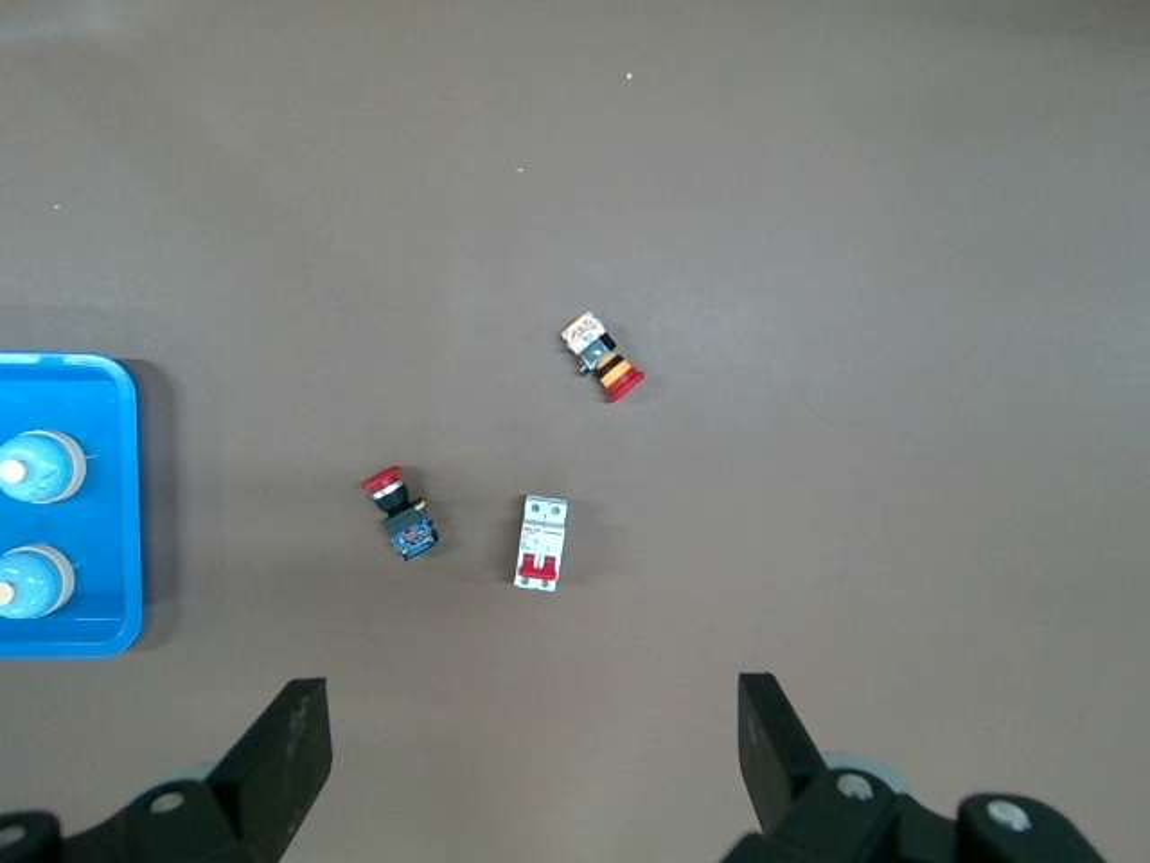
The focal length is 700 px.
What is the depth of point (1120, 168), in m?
0.632
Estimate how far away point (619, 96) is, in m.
0.610
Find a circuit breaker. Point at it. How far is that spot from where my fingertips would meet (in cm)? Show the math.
Where the fingertips would meet: at (533, 687), depth ≈ 16.4 cm
Circuit breaker: at (545, 538), depth ≈ 57.1 cm
Ahead = object depth - fingertip depth = 57.1 - 16.4 = 40.7 cm
Right of the fingertips ≈ -1.7 cm
Down from the fingertips ≈ 2.5 cm
Total distance = √(ahead² + right² + down²) = √(40.7² + (-1.7)² + 2.5²) = 40.8 cm
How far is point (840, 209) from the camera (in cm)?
62.5
